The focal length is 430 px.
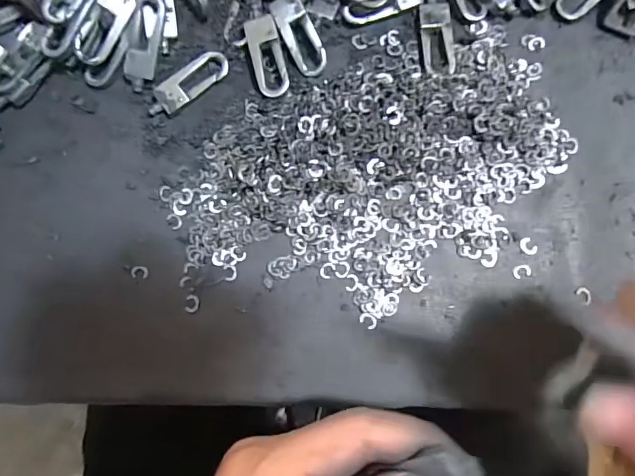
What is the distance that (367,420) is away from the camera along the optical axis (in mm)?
156

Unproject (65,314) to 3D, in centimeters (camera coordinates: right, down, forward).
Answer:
(-12.0, 3.6, 20.3)

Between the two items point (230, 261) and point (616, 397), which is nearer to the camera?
point (616, 397)

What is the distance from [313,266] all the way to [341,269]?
0.013m

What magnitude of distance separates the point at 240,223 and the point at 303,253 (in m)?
0.032

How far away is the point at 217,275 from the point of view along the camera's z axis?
20.0 cm

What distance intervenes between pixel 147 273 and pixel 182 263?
0.057ft

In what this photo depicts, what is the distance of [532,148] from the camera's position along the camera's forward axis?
0.204m

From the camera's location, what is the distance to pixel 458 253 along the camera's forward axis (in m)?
0.203

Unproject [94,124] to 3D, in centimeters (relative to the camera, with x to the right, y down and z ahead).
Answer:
(-11.0, -5.6, 20.8)

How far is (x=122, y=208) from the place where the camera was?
0.203m

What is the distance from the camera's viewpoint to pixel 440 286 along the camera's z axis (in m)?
0.202

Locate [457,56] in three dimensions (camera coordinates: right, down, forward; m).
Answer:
(0.069, -0.089, 0.211)

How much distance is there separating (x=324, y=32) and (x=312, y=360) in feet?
0.523

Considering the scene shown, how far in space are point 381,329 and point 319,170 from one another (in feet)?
0.256

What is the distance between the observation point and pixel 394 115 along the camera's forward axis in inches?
7.65

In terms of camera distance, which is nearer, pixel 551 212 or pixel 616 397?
pixel 616 397

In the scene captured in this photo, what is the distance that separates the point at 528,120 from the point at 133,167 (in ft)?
0.619

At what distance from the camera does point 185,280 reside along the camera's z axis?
0.200m

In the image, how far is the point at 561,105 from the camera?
0.210 meters

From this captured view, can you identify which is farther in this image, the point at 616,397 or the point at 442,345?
the point at 442,345
